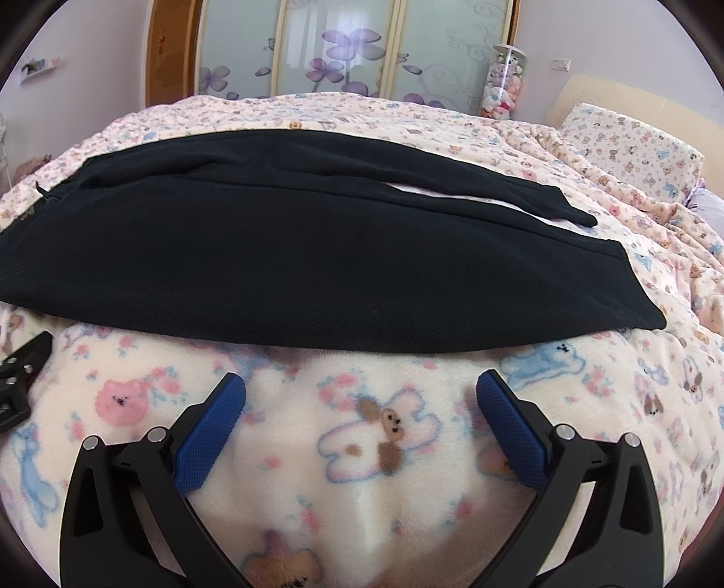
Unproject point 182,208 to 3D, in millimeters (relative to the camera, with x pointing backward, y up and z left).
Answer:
(-177, 67, 140)

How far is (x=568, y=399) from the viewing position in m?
0.098

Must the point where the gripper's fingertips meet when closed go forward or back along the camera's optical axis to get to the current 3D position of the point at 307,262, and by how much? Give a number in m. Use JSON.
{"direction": "forward", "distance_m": 0.024}

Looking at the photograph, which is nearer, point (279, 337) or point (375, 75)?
point (279, 337)

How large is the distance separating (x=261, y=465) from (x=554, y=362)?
14.2cm

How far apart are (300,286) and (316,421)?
7.1cm

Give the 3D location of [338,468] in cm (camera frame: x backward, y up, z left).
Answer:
(-7.8, -5.6, 0.8)

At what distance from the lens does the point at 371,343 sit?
118mm

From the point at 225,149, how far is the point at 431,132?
0.541 meters

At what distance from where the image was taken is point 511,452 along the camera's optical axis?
71mm

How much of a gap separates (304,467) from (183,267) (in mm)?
129

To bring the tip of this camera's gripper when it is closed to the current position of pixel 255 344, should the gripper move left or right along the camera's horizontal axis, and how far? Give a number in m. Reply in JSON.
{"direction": "left", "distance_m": 0.047}

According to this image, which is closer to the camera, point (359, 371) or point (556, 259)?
point (359, 371)

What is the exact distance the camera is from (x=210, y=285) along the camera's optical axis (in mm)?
133

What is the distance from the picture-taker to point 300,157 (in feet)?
0.893

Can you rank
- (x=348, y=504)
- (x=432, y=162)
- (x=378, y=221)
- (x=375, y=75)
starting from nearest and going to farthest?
(x=348, y=504) < (x=378, y=221) < (x=432, y=162) < (x=375, y=75)

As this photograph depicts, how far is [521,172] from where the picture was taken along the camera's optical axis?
406 mm

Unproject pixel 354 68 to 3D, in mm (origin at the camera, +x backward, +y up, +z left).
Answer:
(-1538, 1641, 52)

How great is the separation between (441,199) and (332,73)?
6.711ft

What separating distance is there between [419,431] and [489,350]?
6.3 centimetres

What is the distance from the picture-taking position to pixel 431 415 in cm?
9.4

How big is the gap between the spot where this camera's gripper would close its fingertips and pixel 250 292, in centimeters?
6.8

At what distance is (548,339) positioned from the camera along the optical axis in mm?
128

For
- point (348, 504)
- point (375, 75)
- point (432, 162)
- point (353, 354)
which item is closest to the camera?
point (348, 504)

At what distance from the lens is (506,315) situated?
0.136m

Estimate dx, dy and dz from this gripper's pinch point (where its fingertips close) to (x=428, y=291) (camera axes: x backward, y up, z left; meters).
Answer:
(-0.015, 0.038, -0.034)
